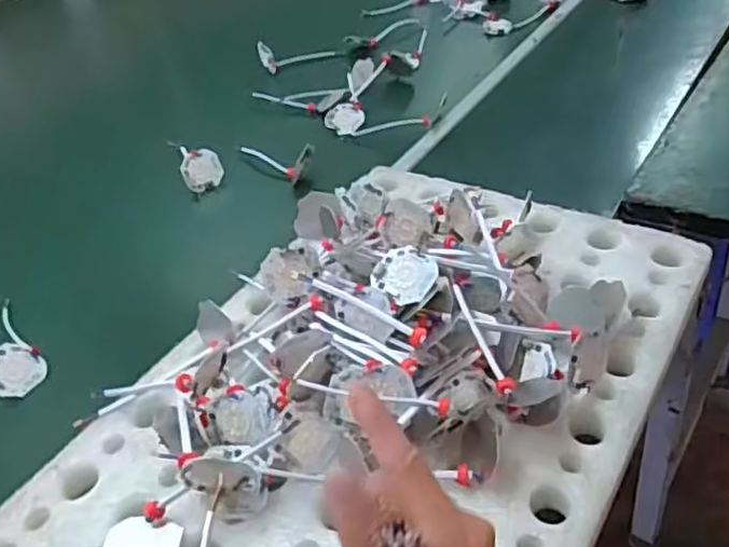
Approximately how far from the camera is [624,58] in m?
1.035

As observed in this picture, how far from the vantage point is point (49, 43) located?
204.2 cm

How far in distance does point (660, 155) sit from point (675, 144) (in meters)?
0.041

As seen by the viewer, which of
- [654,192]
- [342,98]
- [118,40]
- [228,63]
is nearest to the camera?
[654,192]

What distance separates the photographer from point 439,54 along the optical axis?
113.6cm

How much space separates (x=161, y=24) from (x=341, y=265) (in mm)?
1872

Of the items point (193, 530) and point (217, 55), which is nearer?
point (193, 530)

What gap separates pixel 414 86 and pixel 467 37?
0.582 feet

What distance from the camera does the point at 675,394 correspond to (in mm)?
937

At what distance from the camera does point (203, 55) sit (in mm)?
2379

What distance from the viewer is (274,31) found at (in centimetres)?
240.5

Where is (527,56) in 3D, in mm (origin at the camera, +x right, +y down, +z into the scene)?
(251, -333, 1071)

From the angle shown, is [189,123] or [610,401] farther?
[189,123]

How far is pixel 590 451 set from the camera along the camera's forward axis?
0.490 meters

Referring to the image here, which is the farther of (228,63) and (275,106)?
(228,63)

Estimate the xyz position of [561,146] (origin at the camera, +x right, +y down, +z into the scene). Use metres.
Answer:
(0.244, -0.158, 0.862)

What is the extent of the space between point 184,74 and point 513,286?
2.084m

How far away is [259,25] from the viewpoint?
94.11 inches

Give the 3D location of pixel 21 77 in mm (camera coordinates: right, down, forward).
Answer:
(-950, -545, 2020)

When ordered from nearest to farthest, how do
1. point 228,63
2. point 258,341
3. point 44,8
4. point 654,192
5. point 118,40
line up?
1. point 258,341
2. point 654,192
3. point 44,8
4. point 118,40
5. point 228,63

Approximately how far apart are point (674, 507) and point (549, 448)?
87.3cm

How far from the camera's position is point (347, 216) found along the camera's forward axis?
27.18 inches

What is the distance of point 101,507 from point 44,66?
187.3 cm
